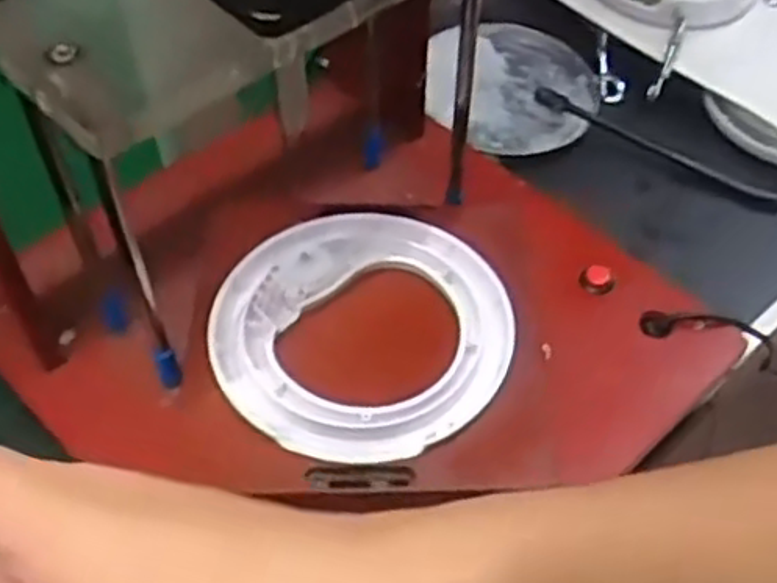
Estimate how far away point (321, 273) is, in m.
0.42
